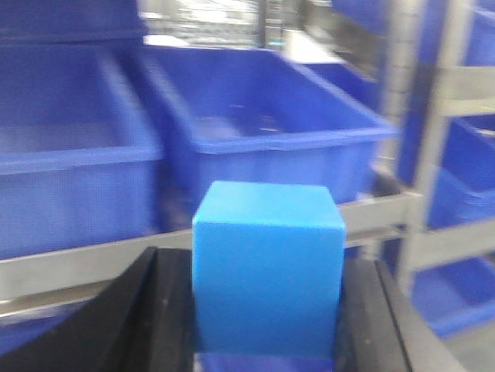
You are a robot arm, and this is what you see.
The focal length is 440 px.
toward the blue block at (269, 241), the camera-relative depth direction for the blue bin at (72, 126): closer
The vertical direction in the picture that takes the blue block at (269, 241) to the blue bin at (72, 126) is up.
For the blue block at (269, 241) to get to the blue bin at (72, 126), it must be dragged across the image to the left.
